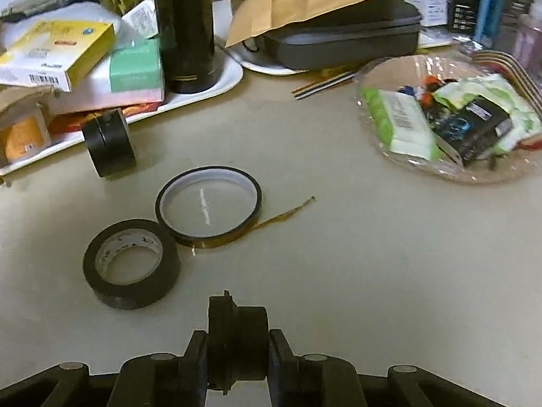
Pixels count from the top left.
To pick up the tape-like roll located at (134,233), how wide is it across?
7.1 cm
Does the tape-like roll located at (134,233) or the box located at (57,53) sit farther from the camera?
The box
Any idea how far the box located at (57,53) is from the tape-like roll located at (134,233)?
22.8 cm
